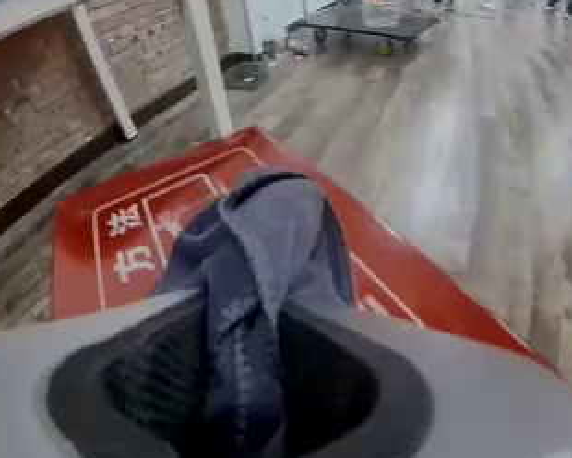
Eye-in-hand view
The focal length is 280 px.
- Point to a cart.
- (364, 10)
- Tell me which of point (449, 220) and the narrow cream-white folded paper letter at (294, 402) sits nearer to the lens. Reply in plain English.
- I can't spot any narrow cream-white folded paper letter.
